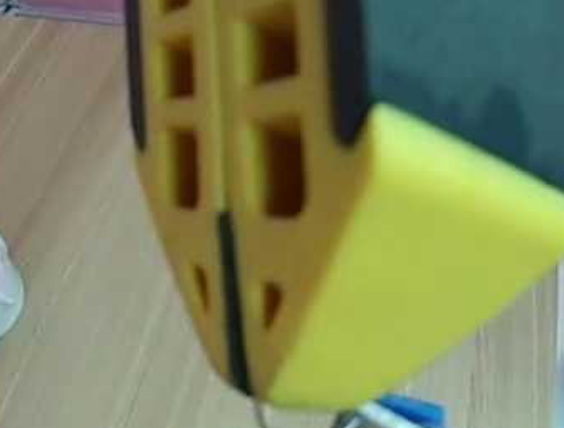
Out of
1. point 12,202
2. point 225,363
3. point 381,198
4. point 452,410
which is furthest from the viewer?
point 12,202

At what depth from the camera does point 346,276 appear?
0.207 feet

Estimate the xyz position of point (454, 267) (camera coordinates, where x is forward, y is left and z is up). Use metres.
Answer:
(0.066, -0.016, -0.005)

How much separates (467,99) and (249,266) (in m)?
0.028

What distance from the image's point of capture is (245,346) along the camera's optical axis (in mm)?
76

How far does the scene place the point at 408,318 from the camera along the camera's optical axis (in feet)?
0.230

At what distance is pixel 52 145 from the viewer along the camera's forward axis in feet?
2.032

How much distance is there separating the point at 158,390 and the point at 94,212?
172 mm

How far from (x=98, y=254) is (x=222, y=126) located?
488mm

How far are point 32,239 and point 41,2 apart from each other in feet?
1.388

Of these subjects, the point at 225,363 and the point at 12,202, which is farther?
the point at 12,202

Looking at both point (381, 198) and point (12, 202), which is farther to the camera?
point (12, 202)

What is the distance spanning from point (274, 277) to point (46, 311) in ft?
1.572

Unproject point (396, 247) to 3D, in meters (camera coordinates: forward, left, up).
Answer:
(0.062, -0.010, -0.003)

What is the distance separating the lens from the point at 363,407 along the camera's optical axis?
0.086 m

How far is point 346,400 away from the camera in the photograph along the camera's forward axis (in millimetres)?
79

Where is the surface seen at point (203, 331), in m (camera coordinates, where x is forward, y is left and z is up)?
(0.083, 0.009, -0.014)

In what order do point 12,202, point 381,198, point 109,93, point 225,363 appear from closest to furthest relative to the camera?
1. point 381,198
2. point 225,363
3. point 12,202
4. point 109,93

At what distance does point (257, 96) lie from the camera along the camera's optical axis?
68mm

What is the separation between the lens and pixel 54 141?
24.47 inches

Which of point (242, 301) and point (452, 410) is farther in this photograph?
point (452, 410)

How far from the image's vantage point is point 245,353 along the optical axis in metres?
0.077

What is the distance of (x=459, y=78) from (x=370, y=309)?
0.077 feet
